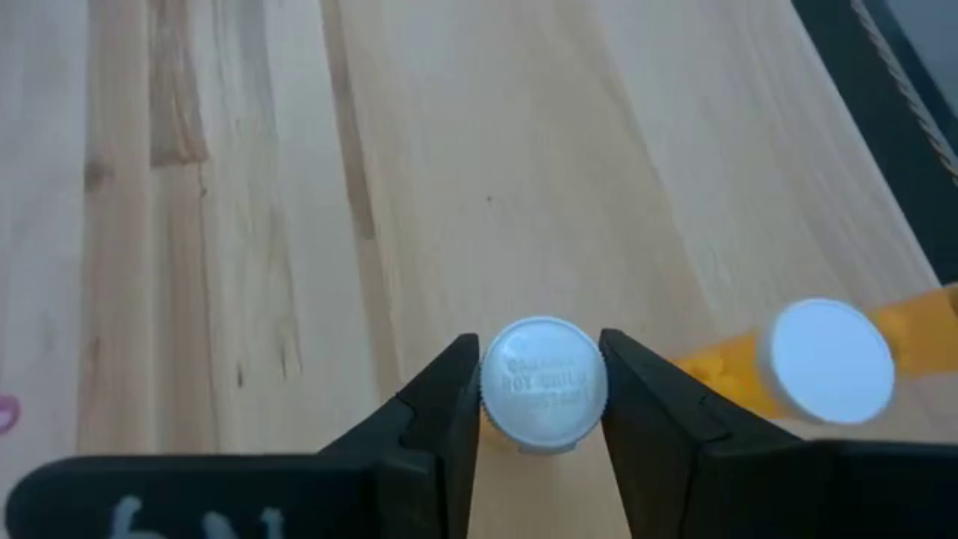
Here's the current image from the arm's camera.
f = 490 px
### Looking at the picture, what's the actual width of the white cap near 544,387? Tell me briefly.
The white cap near 544,387 measures 2.5 centimetres across.

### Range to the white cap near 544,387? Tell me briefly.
Measured from the camera, the white cap near 544,387 is 9.5 centimetres away.

